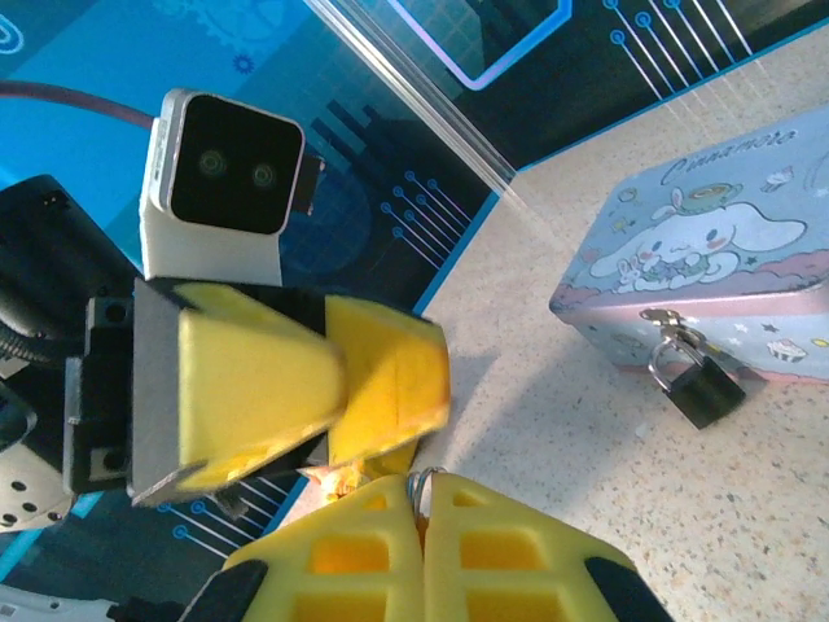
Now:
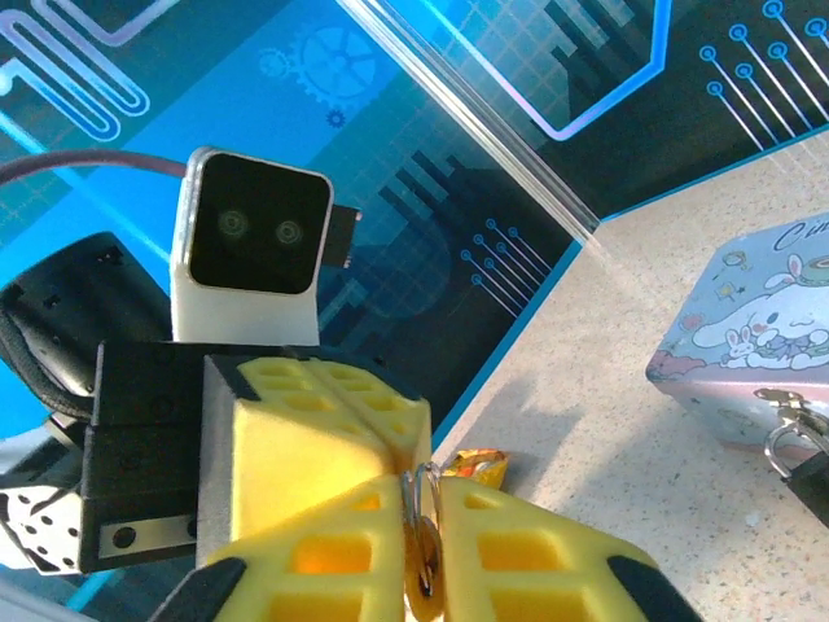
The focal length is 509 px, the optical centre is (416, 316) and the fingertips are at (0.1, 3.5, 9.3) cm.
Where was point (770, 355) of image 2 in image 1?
[653, 279]
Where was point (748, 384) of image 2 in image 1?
[634, 306]
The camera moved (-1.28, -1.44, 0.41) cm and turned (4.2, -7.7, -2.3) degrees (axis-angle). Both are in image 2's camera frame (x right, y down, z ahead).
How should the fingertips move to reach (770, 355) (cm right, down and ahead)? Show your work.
Match in image 1: (653, 279)
Lens distortion: small, but the point shifts too little to triangulate reliably
Depth: about 25.9 cm
Right of the camera: about 18.2 cm
Down from the camera: about 2.0 cm
From the fingertips = (right, down, depth) - fingertips = (18.2, 2.0, 25.9) - (0.1, 3.5, 9.3) = (18.1, -1.5, 16.6) cm
Would closing now pinch that exact spot? no
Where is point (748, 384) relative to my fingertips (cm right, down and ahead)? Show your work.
Match in image 1: (634, 306)
Lens distortion: small
With the camera's turn undone = (634, 306) rotated by (-4.2, 7.7, 2.3) degrees = (720, 355)
Parallax in y = 355 - 384 = -29 px
Pixels from centre = 355 - 316 = 39 px
Depth = (focal length * move down - pixels from centre * move ahead) / parallax = (509 * (-1.44) - 39 * 0.41) / (-29) = (-732.96 - 15.99) / (-29) = -748.95 / (-29) = 25.8 cm
Right of the camera: about 17.0 cm
Down from the camera: about 3.5 cm
From the fingertips = (right, down, depth) - fingertips = (17.0, 3.5, 25.8) - (0.1, 3.5, 9.3) = (16.9, 0.0, 16.5) cm
Would closing now pinch that exact spot? no
